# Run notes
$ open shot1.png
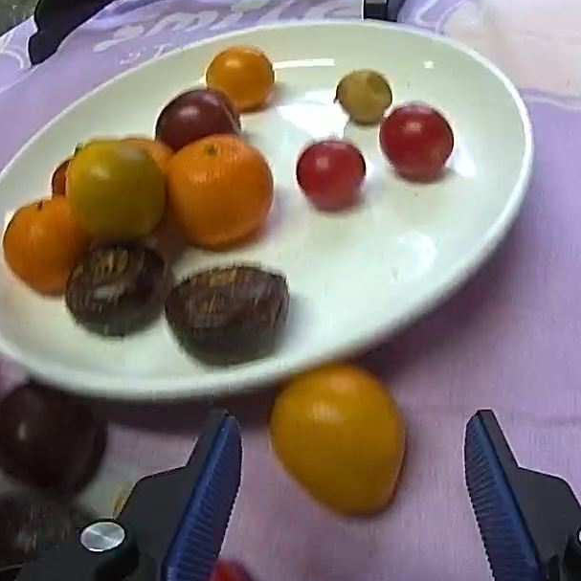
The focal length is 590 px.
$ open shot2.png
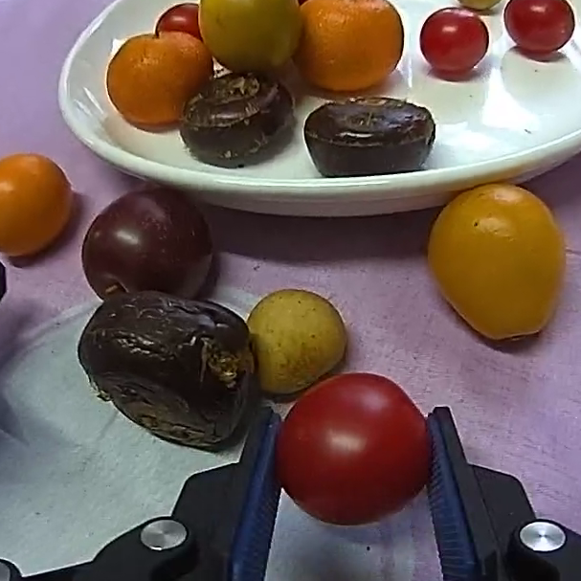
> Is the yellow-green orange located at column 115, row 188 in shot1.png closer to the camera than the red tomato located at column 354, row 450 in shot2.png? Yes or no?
No
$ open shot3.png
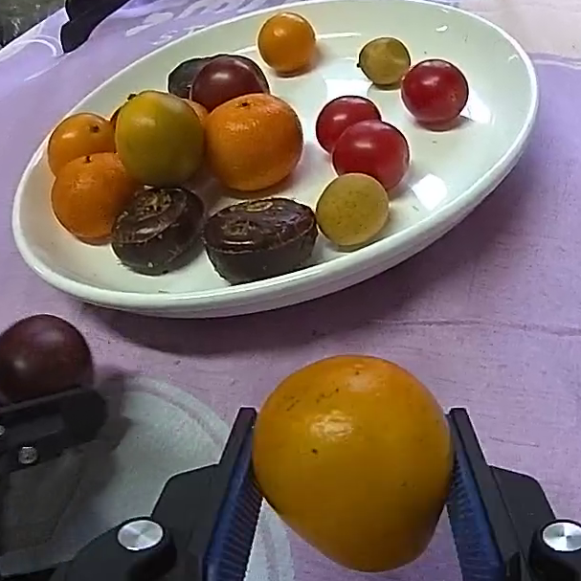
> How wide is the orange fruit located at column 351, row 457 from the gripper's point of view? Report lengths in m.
0.039 m
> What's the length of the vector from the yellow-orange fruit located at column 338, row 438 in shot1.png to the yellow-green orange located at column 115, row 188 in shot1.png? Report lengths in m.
0.122 m
